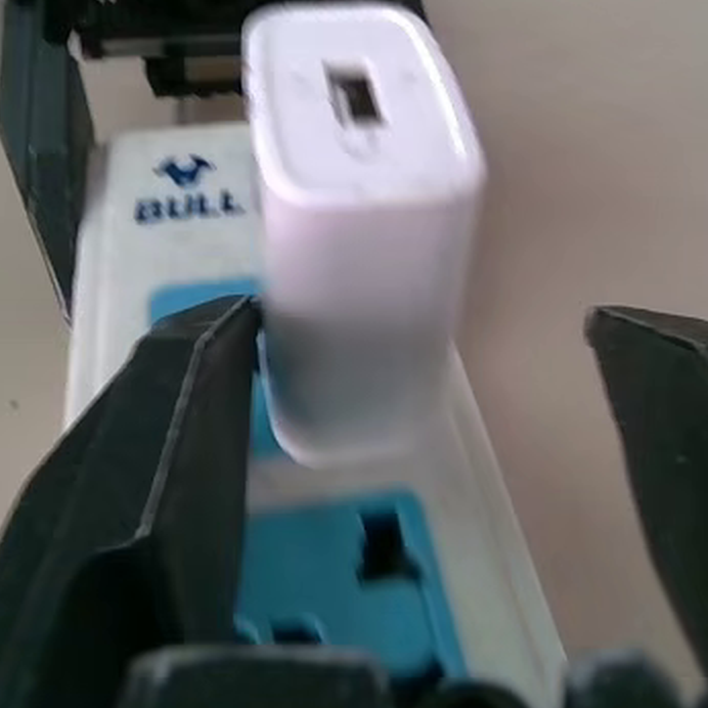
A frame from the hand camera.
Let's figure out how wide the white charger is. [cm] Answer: Around 2.4 cm, I'd say.
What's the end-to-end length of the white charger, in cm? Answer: Maybe 6.2 cm.
